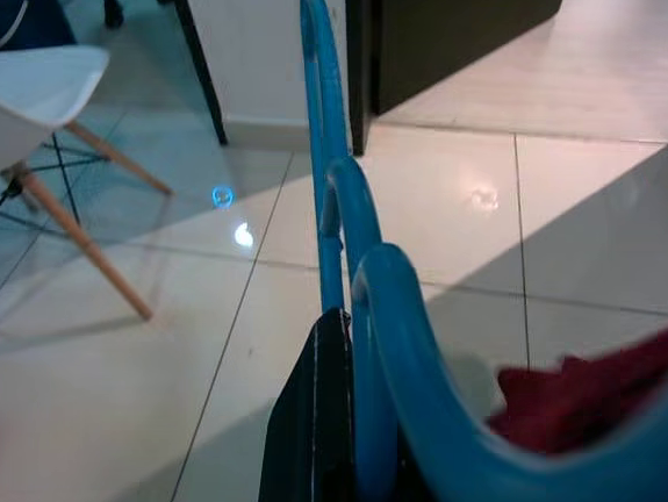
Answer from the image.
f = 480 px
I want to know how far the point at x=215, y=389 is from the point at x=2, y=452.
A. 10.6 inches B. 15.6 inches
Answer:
B.
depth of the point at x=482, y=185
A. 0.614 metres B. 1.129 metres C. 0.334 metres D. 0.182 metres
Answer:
B.
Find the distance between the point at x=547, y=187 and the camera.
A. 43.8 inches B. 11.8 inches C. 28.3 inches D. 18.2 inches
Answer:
A.
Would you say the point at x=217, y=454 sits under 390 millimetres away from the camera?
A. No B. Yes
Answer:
A.
